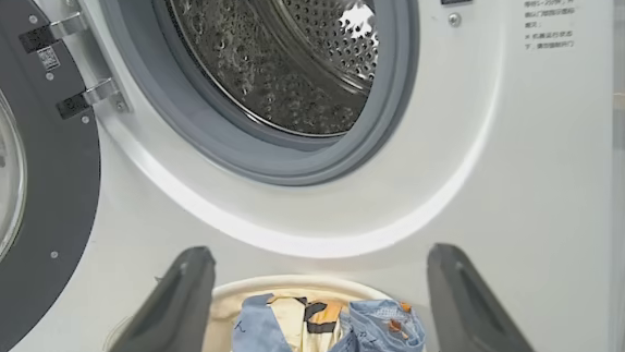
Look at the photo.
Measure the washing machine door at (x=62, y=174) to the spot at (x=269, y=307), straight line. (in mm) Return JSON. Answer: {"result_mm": 270}
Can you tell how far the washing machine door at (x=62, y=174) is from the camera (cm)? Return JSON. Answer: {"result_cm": 58.0}
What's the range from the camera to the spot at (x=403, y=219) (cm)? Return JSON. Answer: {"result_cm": 51.3}
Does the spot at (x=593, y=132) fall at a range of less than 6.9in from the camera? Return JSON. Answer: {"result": false}
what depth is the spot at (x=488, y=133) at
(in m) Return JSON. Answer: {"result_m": 0.403}
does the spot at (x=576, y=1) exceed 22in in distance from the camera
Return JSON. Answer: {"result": false}
